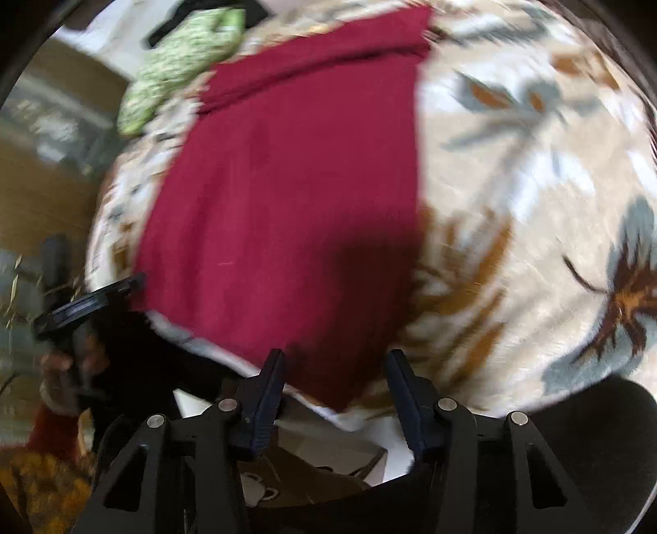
how far is it the surface at (191, 96) to the surface at (344, 353)
Answer:
0.637 m
how far is it the surface at (501, 212) to the surface at (349, 482)
Answer:
0.400 m
how far is it the surface at (283, 131) to the surface at (234, 334)
Answer:
0.181 m
